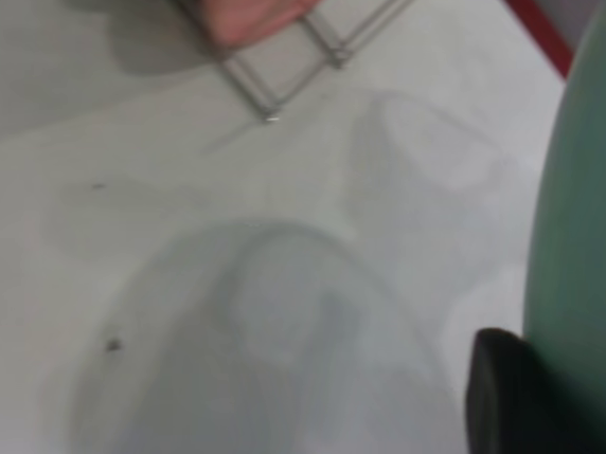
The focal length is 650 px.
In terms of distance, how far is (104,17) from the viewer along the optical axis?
11.37 inches

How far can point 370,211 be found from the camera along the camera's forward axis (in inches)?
13.99

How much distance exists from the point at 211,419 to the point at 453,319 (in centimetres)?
16.9

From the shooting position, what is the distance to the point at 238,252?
0.29m

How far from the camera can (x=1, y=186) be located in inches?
9.07

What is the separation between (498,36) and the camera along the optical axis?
21.55 inches

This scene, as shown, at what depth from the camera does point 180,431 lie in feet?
0.78

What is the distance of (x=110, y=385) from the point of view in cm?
22.8

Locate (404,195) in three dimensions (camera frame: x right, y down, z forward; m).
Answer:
(0.059, -0.019, 0.380)

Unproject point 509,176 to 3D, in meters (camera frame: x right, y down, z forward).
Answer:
(0.148, -0.037, 0.467)

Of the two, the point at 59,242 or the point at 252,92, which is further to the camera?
the point at 252,92

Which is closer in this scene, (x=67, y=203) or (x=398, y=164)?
(x=67, y=203)

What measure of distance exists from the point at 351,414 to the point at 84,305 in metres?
0.13

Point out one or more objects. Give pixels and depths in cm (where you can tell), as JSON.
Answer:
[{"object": "red strip", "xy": [539, 30]}, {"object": "pink plate", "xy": [263, 4]}, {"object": "plate rack", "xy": [273, 101], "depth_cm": 34.0}]

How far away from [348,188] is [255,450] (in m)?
0.15

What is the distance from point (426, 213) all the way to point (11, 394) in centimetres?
25.2

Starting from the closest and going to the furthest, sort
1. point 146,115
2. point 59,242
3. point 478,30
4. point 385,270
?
1. point 59,242
2. point 146,115
3. point 385,270
4. point 478,30

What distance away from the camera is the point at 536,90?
0.55 metres
